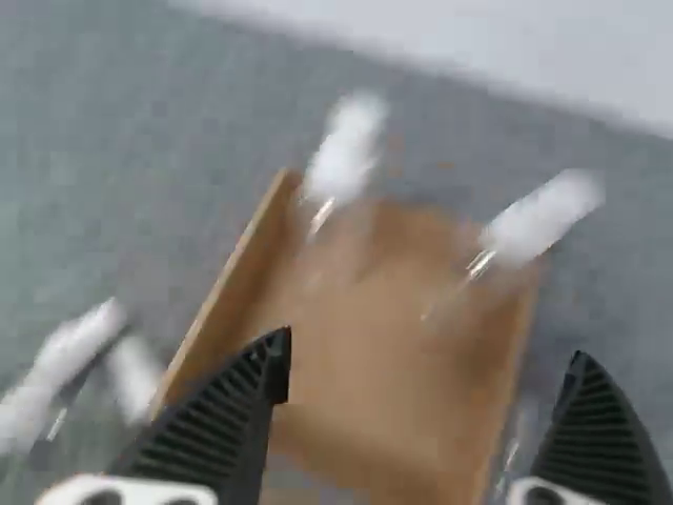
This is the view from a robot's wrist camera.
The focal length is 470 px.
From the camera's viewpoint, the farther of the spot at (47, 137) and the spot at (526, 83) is the spot at (526, 83).
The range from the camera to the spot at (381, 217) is 33.6 cm.
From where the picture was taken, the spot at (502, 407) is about 26.9 cm away.
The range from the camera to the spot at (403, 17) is 43.7 cm.
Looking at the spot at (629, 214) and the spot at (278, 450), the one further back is the spot at (629, 214).
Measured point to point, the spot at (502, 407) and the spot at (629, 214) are 19.4 cm apart.
